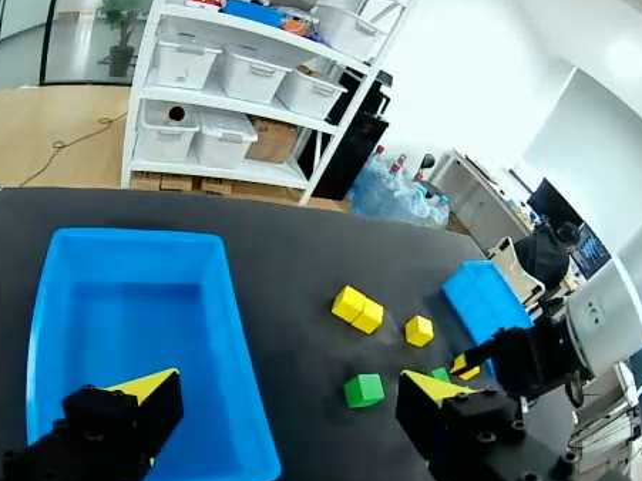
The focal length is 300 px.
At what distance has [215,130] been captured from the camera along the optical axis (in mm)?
1336

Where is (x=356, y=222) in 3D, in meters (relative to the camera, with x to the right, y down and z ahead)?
(0.070, -0.035, 0.585)

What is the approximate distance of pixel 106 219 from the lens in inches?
12.13

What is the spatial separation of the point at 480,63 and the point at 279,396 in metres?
2.835

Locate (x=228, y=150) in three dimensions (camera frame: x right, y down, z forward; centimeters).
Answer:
(-46.9, -47.7, 145.7)

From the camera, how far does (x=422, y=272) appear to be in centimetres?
57.7

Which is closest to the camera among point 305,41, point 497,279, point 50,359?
point 50,359

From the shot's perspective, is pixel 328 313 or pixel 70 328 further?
pixel 328 313

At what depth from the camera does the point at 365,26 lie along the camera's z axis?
1.193 metres

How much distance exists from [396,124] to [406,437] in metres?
2.323

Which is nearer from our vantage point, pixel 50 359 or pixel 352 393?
pixel 50 359

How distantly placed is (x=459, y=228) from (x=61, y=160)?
3.390m

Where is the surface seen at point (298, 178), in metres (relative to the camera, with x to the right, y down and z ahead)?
(-0.138, -0.388, 1.848)

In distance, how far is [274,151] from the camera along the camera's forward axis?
1757mm

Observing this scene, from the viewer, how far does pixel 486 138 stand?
8.660ft

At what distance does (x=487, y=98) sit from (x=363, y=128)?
5.073 feet

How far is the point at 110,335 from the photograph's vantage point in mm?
219

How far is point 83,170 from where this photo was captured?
1185 mm

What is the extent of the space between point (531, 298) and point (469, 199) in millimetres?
1683

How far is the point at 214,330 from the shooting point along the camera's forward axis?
0.855ft

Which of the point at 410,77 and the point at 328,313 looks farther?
the point at 410,77

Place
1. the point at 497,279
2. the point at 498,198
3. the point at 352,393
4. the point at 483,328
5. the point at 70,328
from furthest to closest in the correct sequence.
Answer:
the point at 498,198
the point at 497,279
the point at 483,328
the point at 352,393
the point at 70,328

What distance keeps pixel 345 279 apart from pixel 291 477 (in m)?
0.288
